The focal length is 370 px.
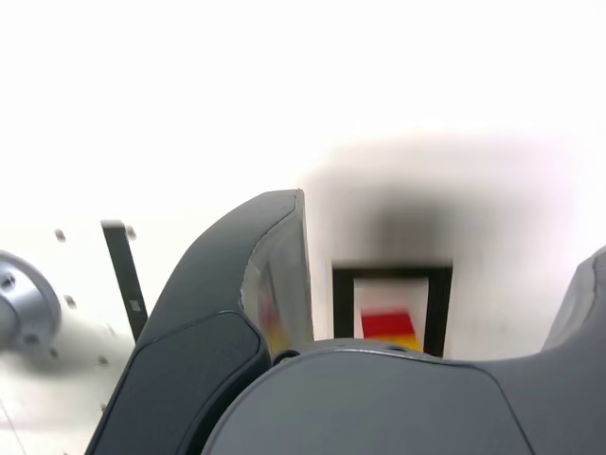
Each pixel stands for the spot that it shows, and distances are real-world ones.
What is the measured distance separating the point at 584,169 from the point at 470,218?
84 mm

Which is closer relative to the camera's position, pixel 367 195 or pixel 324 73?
pixel 324 73

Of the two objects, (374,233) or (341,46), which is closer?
(341,46)

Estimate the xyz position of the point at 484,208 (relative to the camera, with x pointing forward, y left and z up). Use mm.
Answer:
(278, -139, 15)

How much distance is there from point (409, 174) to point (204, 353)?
0.236m

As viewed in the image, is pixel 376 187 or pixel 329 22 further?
pixel 376 187

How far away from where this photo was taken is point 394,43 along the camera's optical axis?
242 mm

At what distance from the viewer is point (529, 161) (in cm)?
26.3

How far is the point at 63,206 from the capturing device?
305 millimetres

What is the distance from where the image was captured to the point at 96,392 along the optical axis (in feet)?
1.257

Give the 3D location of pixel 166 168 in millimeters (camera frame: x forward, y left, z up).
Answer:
(286, 104, 46)

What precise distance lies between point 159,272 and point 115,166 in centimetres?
9.6

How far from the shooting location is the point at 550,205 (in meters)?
0.274

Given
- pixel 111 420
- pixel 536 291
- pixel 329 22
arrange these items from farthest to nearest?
pixel 536 291 > pixel 329 22 > pixel 111 420

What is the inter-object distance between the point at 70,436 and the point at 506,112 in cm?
53.2

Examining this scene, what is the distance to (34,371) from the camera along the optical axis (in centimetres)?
37.8

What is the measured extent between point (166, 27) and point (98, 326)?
27.0 centimetres

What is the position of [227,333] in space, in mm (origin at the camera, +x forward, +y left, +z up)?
(71, 14, -20)

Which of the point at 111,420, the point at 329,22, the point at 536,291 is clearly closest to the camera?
the point at 111,420

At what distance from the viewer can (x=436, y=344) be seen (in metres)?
0.327

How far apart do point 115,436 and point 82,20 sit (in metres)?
0.287

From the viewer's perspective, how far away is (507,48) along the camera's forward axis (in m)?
0.238

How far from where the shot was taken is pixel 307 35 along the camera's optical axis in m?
0.244
